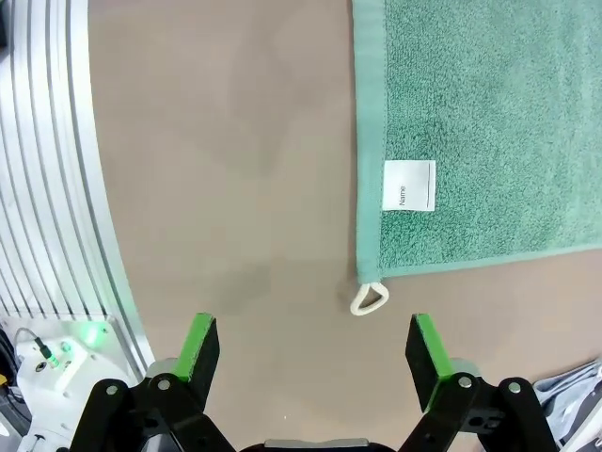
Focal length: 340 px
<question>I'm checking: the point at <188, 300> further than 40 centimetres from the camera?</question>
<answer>no</answer>
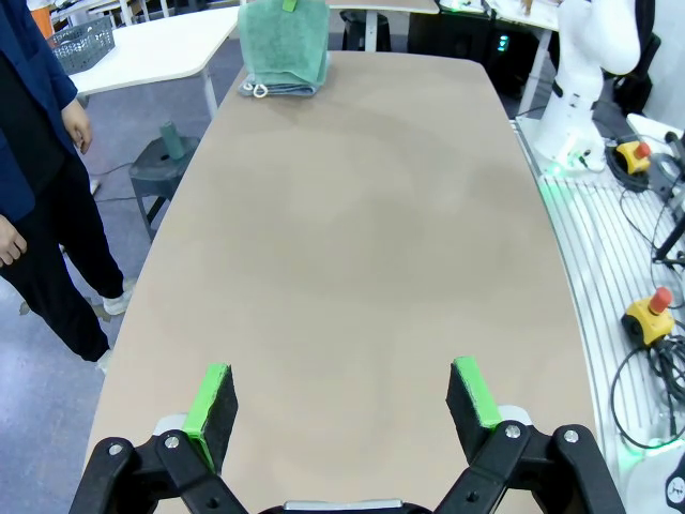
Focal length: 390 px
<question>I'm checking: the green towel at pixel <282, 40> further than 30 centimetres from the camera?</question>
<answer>yes</answer>
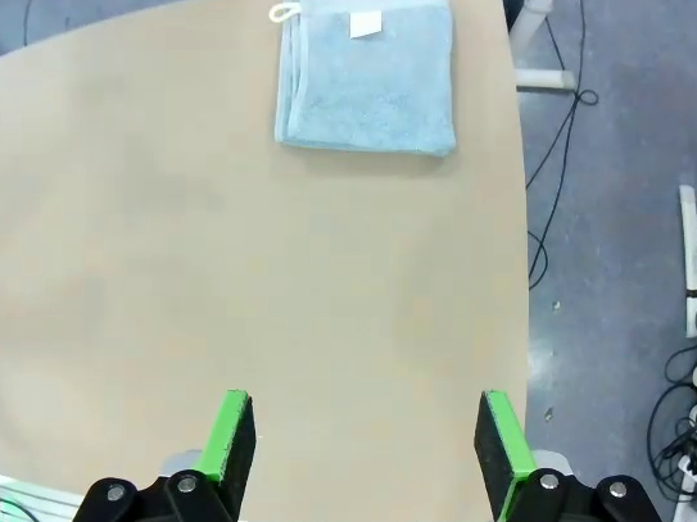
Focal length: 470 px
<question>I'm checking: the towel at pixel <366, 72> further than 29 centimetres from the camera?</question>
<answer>yes</answer>
